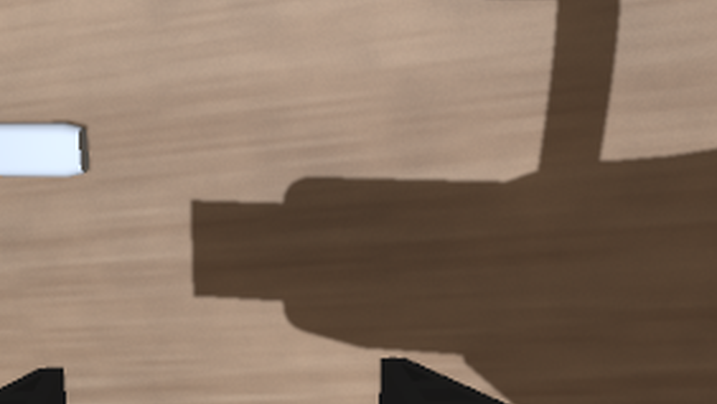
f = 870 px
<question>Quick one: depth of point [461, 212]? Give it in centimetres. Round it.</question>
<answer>Estimated at 28 cm.</answer>
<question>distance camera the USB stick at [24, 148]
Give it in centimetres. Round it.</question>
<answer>It's about 28 cm away.</answer>
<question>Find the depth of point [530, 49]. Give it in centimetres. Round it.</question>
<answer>26 cm or so.</answer>
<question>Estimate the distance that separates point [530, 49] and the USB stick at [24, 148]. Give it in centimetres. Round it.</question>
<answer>Approximately 16 cm.</answer>
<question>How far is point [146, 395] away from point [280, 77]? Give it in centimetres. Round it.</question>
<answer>My estimate is 12 cm.</answer>
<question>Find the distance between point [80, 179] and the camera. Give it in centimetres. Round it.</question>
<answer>Estimated at 29 cm.</answer>
